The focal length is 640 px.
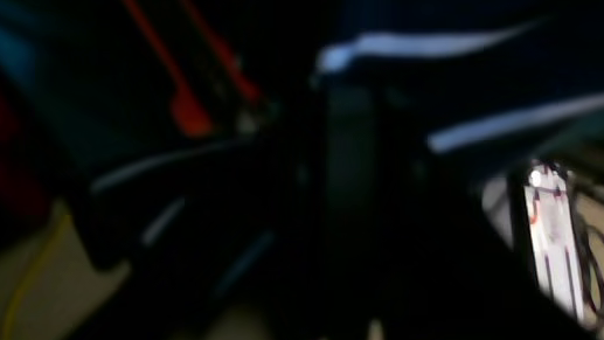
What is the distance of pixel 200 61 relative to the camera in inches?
7.40

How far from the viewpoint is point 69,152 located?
0.192m

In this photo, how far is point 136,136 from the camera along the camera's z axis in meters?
0.196

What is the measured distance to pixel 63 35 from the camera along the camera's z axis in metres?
0.198

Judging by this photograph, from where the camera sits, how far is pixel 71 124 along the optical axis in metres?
0.195

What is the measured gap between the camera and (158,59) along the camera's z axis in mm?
189

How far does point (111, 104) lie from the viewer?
7.82 inches

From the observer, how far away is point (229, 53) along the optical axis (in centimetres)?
18.8

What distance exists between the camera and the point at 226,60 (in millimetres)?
189
